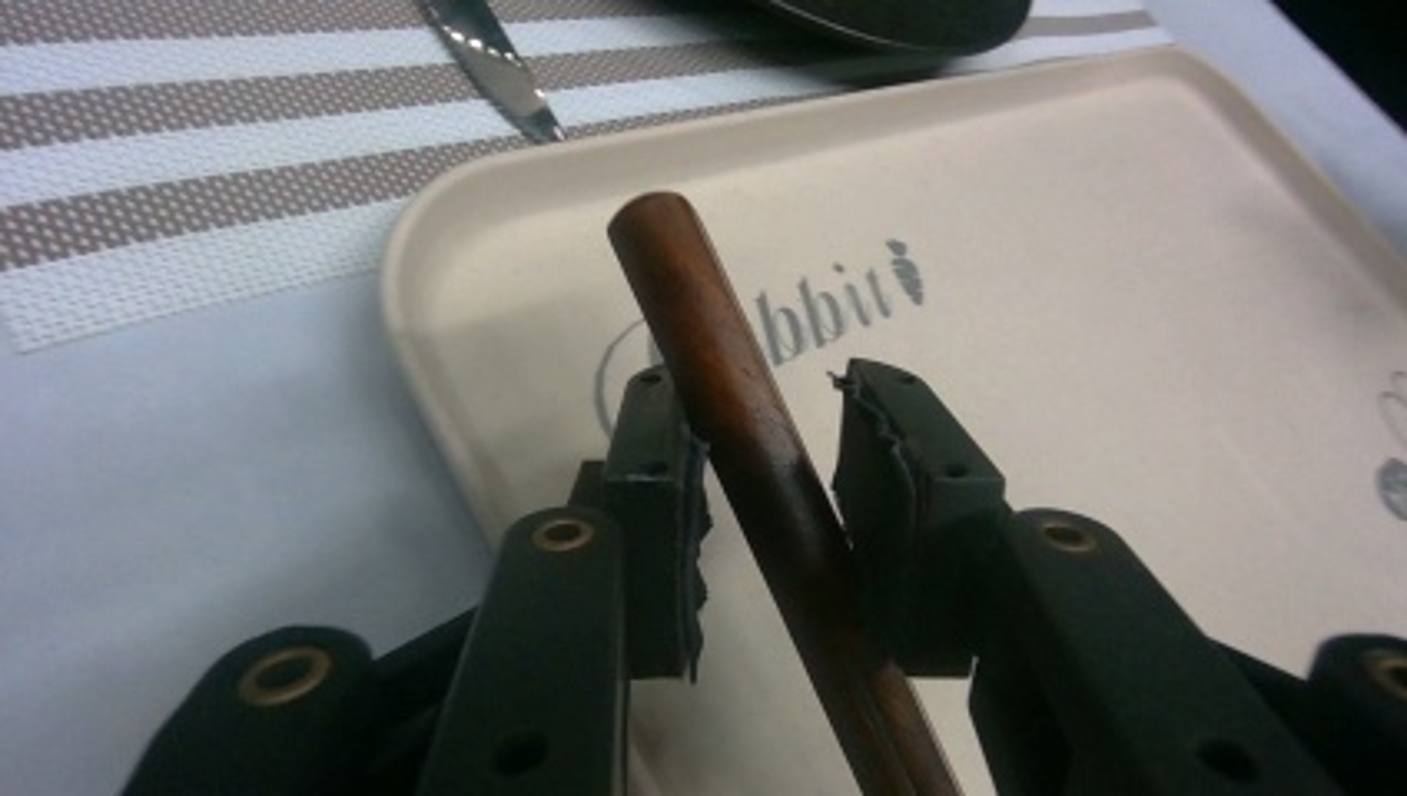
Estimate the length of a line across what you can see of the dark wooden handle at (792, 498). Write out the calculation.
Real size ≈ 1.1 cm
Opposite edges: (738, 523), (822, 485)
Size in pixels = sqrt((822 - 738)^2 + (523 - 485)^2) = 92 px
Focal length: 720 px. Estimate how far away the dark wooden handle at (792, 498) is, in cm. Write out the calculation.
Depth = focal length * real size / size in pixels = 720 * 1.1 / 92 = 8.6 cm
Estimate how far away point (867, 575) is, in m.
0.085
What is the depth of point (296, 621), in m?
0.101
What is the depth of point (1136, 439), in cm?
19.2
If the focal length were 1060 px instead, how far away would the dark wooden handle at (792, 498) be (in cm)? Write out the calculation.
Depth = focal length * real size / size in pixels = 1060 * 1.1 / 92 = 12.7 cm
